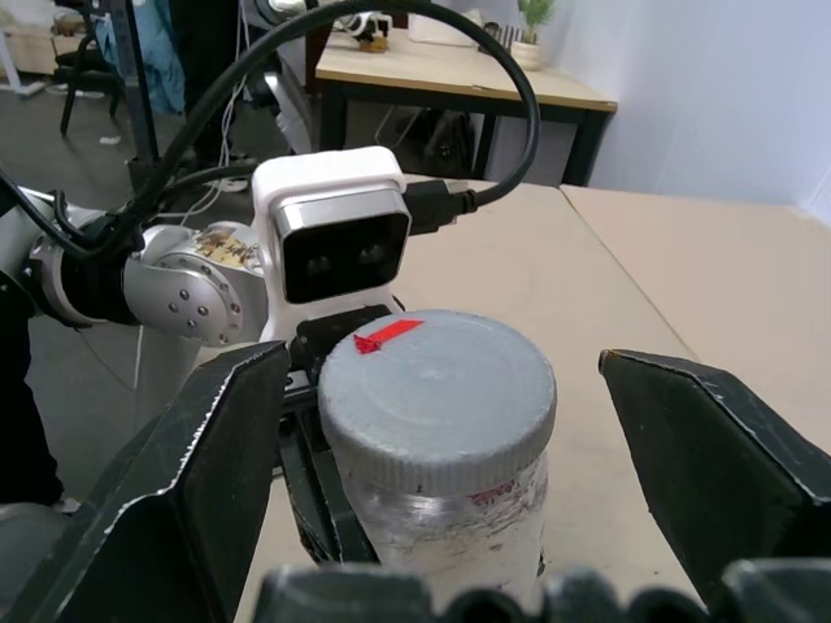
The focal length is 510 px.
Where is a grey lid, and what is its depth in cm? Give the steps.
Position in the image: (436, 414)
Opposite edges: (318, 389), (553, 417)
Size in pixels = √((553 − 318)² + (417 − 389)²) = 237 px
Physical size ≈ 4.6 cm
Distance from the camera = focal length × physical size ÷ size in pixels = 510 × 4.6 ÷ 237 = 9.9 cm
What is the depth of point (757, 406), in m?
0.07
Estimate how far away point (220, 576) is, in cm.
6.6
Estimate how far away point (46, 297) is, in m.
0.27
